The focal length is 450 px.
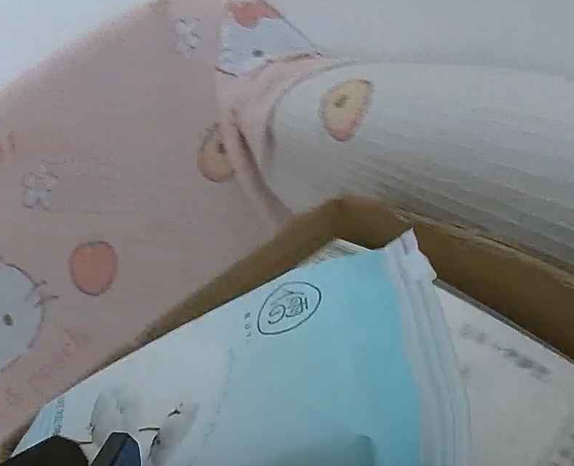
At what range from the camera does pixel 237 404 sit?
0.11 m

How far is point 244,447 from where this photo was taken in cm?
10.1

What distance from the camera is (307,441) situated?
0.09 metres

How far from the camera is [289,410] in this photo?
0.10 meters

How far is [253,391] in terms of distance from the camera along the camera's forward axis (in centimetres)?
10.9

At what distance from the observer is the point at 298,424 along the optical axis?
3.77 inches

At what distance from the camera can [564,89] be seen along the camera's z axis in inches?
7.38

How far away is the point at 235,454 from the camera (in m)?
0.10
